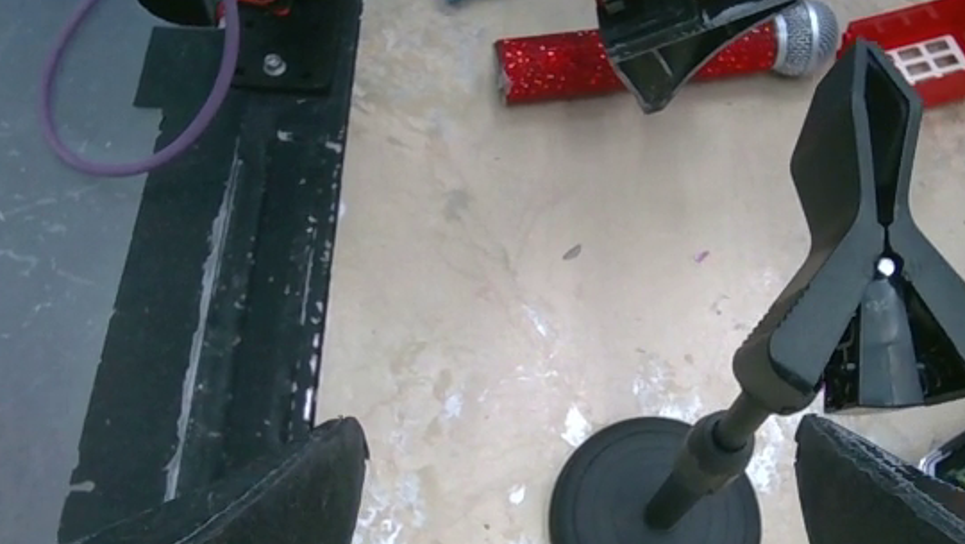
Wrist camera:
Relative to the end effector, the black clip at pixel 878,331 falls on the right.
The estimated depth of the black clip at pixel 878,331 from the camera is 15.6 cm.
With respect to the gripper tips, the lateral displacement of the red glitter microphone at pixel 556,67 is 1.5 cm to the left.
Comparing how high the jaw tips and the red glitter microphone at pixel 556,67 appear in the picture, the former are lower.
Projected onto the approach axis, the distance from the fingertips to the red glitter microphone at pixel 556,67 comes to 37.9 cm.
